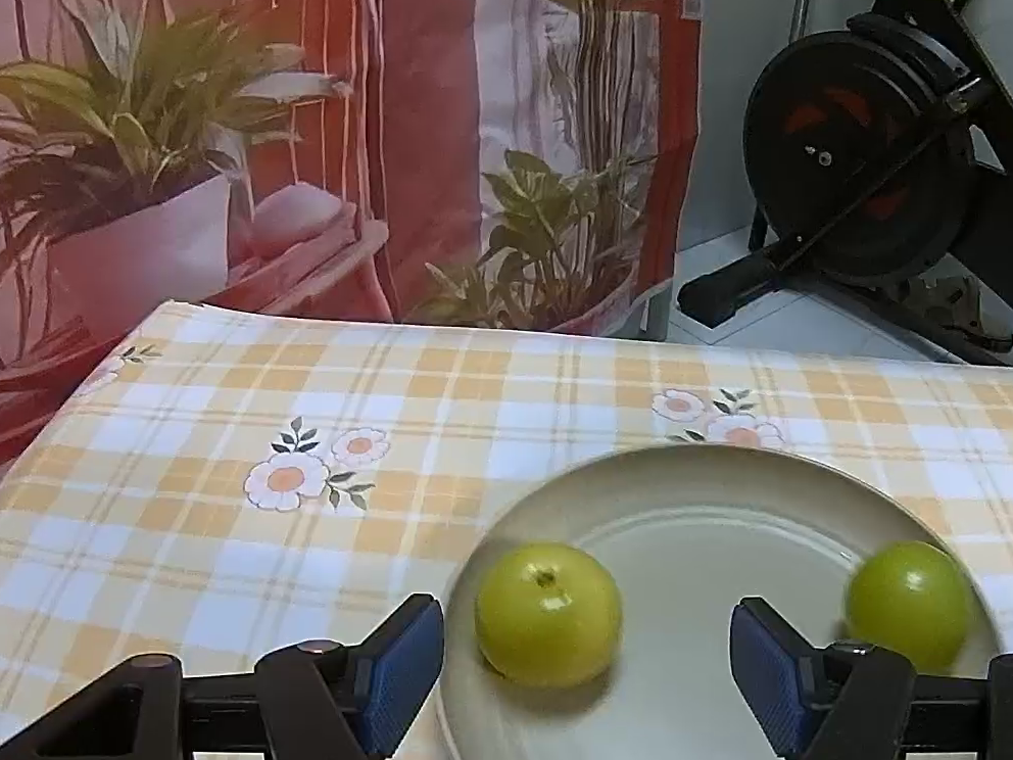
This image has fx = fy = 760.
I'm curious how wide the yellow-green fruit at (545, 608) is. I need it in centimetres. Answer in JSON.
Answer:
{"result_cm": 4.7}
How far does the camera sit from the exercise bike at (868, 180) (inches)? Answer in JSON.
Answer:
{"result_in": 48.4}
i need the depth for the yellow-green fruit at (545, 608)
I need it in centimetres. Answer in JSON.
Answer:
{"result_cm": 23.1}
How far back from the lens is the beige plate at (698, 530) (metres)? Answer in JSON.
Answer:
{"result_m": 0.302}
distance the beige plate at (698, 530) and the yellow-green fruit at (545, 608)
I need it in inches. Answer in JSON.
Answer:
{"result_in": 3.6}
